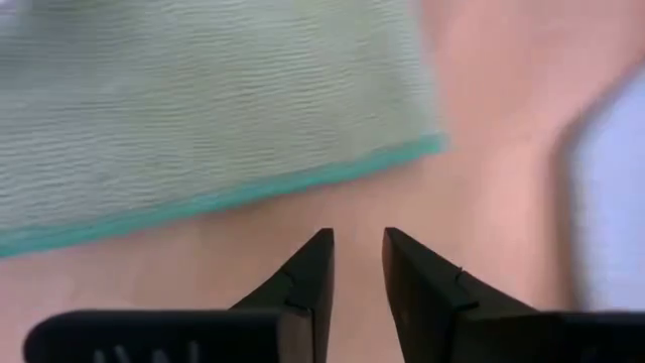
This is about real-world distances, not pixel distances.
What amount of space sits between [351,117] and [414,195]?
0.041 meters

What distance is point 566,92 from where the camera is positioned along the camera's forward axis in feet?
0.528

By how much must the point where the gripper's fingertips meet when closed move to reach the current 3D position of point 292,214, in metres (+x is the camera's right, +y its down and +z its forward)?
(-0.022, -0.008, 0.009)

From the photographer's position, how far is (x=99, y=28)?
0.336 ft

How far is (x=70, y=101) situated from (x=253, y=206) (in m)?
0.065

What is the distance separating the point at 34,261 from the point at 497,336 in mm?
121

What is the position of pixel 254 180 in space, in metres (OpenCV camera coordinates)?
(-0.025, -0.001, 0.115)

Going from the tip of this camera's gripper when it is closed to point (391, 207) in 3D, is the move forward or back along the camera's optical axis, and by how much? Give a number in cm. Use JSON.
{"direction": "forward", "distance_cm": 2.1}

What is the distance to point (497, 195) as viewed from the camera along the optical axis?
146 millimetres

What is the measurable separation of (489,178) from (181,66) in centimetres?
13.2

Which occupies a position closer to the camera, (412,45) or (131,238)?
(131,238)

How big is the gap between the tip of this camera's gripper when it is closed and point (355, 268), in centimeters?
2.0

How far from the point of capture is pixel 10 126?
0.095m

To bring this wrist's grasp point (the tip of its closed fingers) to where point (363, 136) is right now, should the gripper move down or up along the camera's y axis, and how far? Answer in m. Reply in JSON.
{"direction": "up", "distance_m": 0.038}

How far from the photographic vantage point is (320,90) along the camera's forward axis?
12.3 centimetres

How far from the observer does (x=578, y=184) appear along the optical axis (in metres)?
0.148

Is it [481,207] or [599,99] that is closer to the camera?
[481,207]

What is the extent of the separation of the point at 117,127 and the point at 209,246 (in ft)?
0.158

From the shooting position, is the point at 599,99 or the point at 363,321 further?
the point at 599,99

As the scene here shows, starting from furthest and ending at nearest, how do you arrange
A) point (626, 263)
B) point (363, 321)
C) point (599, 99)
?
point (599, 99), point (626, 263), point (363, 321)

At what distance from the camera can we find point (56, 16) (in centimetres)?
9.9

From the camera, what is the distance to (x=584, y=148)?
0.500 ft

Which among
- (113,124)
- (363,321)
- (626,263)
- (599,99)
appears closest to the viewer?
(113,124)

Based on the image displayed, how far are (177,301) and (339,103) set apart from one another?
90mm

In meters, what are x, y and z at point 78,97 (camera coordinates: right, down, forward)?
(-0.077, -0.027, 0.100)

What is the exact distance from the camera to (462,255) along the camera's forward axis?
5.48 inches

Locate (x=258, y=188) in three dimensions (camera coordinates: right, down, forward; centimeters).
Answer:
(-2.4, 0.1, 11.5)
